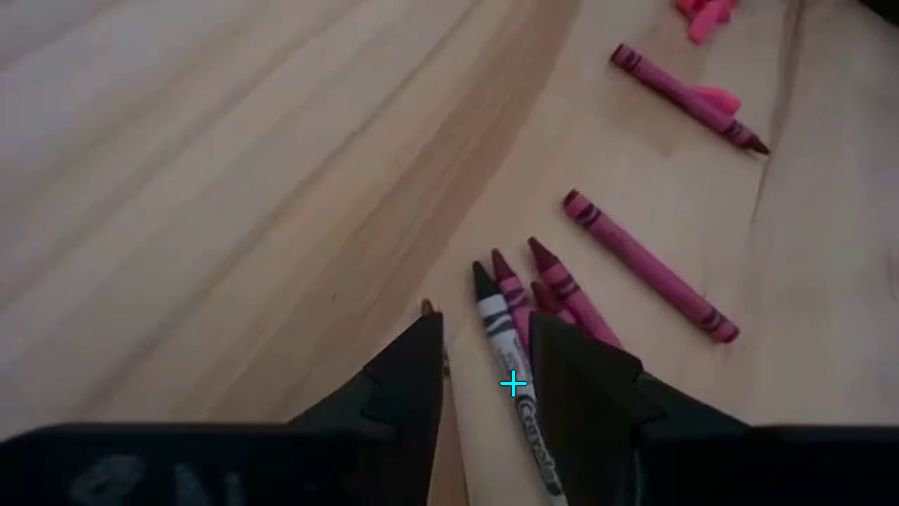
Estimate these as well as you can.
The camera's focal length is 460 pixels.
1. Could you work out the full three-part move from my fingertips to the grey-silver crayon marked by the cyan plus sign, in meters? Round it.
right by 0.01 m, down by 0.03 m, forward by 0.02 m
